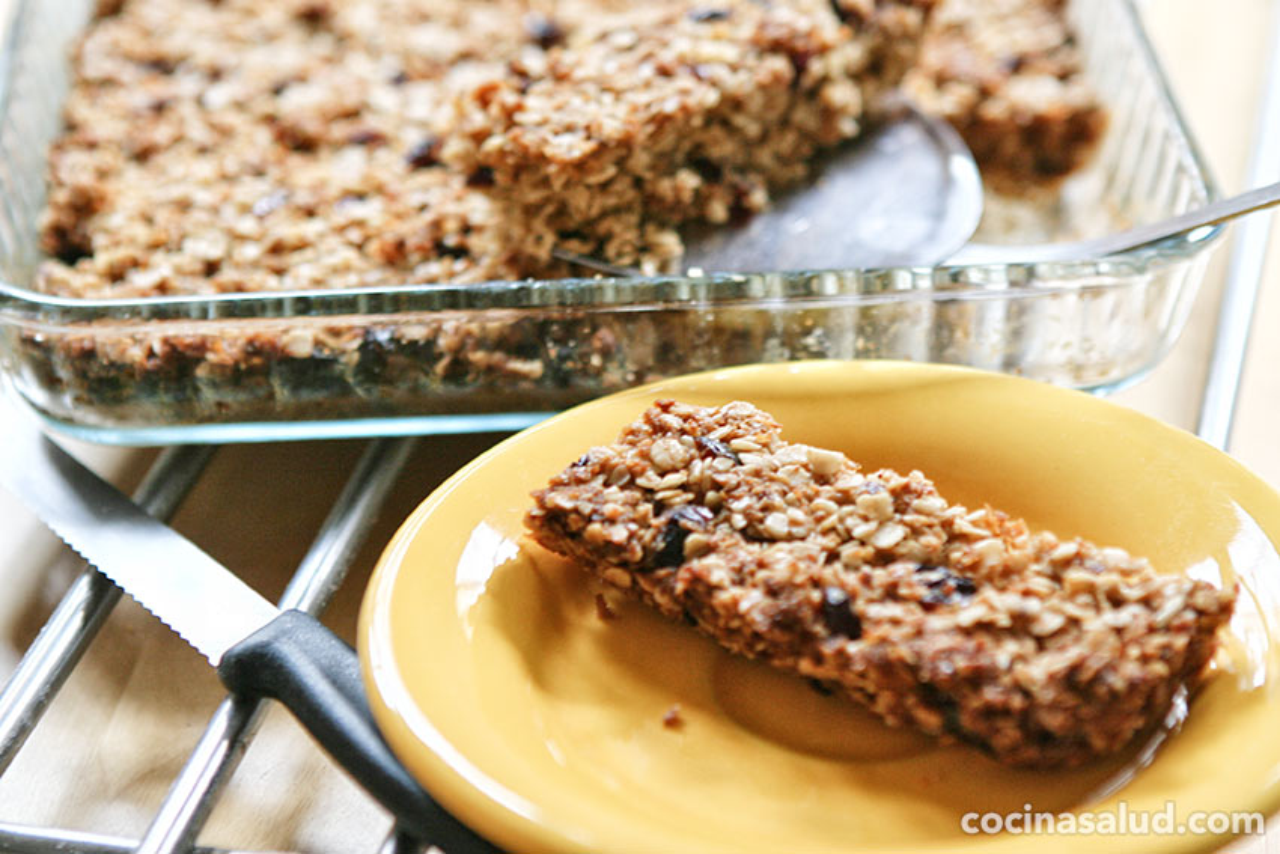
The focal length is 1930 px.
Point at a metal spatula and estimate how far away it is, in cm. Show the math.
Location: (853, 208)
Opposite edges: (557, 256), (976, 172)
Size in pixels = sqrt((976 - 557)^2 + (256 - 172)^2) = 427 px
True size: about 9.0 cm
Distance = focal length * true size / size in pixels = 1930 * 9.0 / 427 = 40.7 cm
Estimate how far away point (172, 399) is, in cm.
37.3
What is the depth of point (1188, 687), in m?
0.289
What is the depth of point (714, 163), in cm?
40.1
